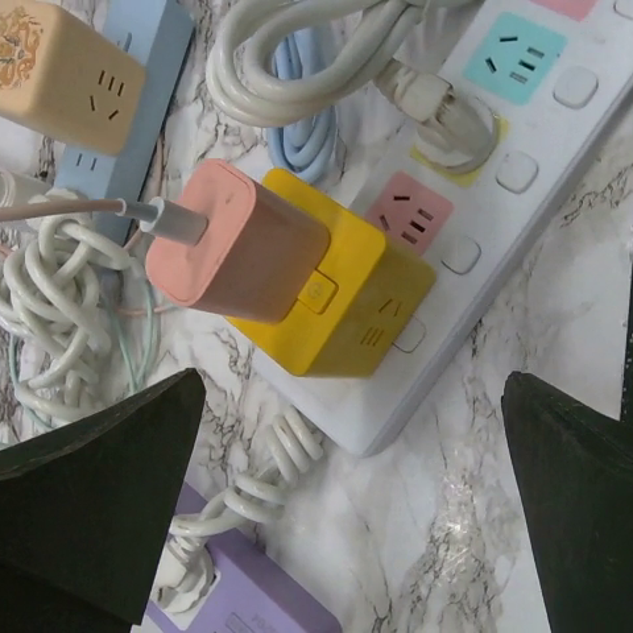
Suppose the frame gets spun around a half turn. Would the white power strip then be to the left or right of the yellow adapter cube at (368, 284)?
left
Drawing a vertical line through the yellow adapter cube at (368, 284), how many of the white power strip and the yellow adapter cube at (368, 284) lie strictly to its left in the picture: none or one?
none
